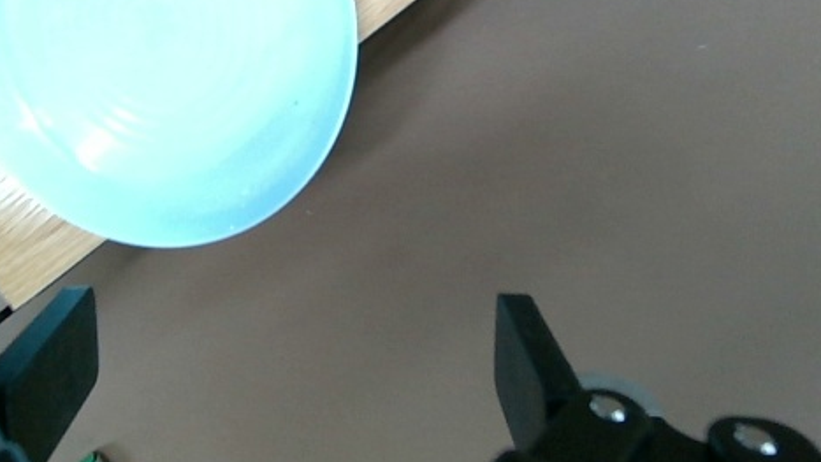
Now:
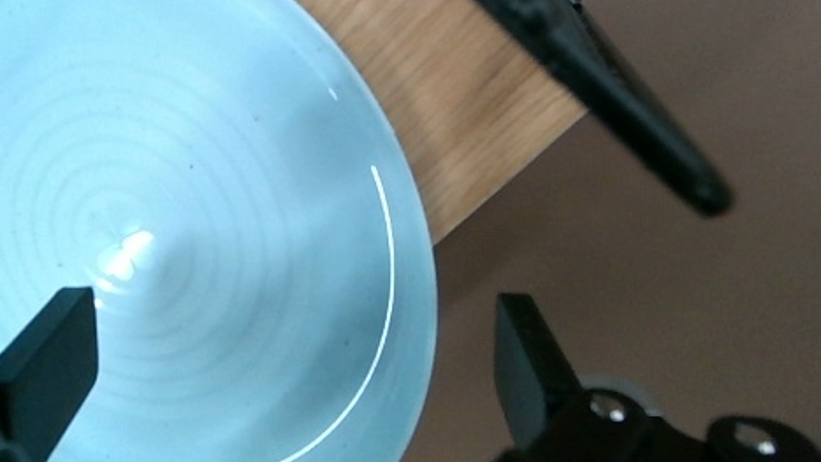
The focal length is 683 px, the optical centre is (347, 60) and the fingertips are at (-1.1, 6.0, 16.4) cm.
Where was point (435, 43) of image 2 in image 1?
out of view
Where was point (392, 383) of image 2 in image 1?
[323, 124]
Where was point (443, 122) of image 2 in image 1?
out of view
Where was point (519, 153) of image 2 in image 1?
out of view
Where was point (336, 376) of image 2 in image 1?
[287, 123]
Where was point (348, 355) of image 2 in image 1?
[297, 111]
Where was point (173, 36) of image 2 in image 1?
out of view
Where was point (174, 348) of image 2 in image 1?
[180, 100]
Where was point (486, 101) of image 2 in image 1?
out of view
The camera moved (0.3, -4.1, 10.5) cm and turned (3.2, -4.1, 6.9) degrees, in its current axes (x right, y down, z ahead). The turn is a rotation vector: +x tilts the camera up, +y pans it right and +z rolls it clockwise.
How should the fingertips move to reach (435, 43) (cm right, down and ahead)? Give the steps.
Match in image 1: out of view, so can't triangulate
Depth by eye ≈ 16.5 cm
Right of the camera = (x − centre x) × depth / focal length = (435 − 347) × 16.5 / 683 = 2.1 cm
Down from the camera = (y − centre y) × depth / focal length = (43 − 60) × 16.5 / 683 = -0.4 cm
Offset = (right, down, depth) − fingertips = (2.1, -0.4, 16.5) − (-1.1, 6.0, 16.4) = (3.2, -6.4, 0.1) cm
Would the fingertips close on that exact spot? no
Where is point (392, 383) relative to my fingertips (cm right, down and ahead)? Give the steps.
Match in image 1: (323, 124)
Lens distortion: small
Corrected for the turn = (323, 124) rotated by (-3.2, 4.1, -6.9) degrees = (382, 162)
Shift in y = 162 − 383 = -221 px
Pixels from centre = 162 − 60 = 102 px
Depth = (focal length × move down − pixels from centre × move ahead) / shift = (683 × (-4.1) − 102 × 10.5) / (-221) = (-2800.3 − 1071) / (-221) = -3871.3 / (-221) = 17.5 cm
Right of the camera = (x − centre x) × depth / focal length = (392 − 347) × 17.5 / 683 = 1.2 cm
Down from the camera = (y − centre y) × depth / focal length = (383 − 60) × 17.5 / 683 = 8.3 cm
Offset = (right, down, depth) − fingertips = (1.2, 8.3, 17.5) − (-1.1, 6.0, 16.4) = (2.3, 2.3, 1.1) cm
Would the fingertips close on that exact spot? no
